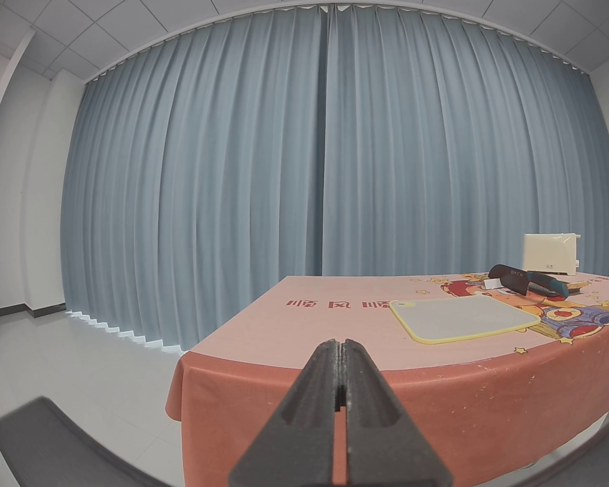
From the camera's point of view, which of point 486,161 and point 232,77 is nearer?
point 486,161

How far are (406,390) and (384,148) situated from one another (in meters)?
1.302

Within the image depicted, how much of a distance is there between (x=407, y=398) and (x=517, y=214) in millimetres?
1646

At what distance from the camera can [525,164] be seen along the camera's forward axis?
3.293 feet

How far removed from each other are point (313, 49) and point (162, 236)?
1.751 metres

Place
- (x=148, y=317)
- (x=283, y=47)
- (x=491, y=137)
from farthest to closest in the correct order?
1. (x=148, y=317)
2. (x=283, y=47)
3. (x=491, y=137)

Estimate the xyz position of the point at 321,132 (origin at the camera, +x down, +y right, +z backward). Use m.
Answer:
(-0.691, 0.092, -1.240)

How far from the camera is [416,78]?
1.118 meters

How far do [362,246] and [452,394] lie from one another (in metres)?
1.091

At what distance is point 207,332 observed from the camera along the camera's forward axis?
4.732ft

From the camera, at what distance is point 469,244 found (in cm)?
113.2

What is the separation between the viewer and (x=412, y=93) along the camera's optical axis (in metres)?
1.134

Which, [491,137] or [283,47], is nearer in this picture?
[491,137]

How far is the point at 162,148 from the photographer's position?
4.740 ft

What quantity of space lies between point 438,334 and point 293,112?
4.674ft

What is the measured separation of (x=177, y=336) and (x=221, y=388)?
1.662 metres

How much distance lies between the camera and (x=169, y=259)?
1470 millimetres

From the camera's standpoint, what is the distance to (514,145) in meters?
1.014

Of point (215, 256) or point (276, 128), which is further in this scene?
point (215, 256)

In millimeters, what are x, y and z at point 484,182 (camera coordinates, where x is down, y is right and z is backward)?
(-403, 1183, -1093)

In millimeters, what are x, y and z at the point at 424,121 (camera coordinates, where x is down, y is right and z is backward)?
(-793, 757, -1135)

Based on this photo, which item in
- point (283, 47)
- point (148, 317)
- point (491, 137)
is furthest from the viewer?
point (148, 317)

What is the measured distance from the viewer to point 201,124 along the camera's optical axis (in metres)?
1.366
